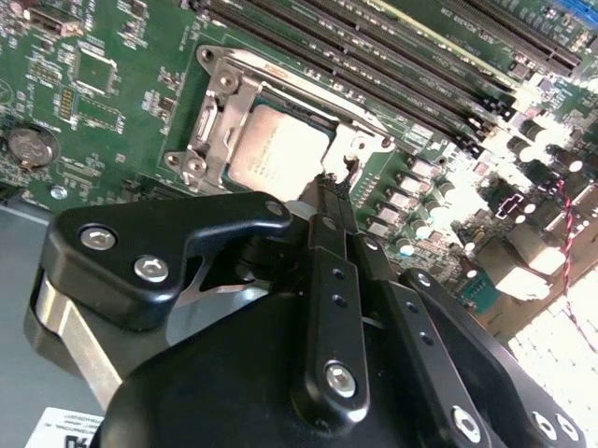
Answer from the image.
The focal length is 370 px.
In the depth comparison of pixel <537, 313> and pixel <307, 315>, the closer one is pixel <307, 315>.
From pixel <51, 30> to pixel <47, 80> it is 0.032 meters.
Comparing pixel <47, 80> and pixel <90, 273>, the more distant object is pixel <47, 80>.
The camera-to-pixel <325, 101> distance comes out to 0.174 meters.
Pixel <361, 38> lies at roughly 0.157 meters from the camera.
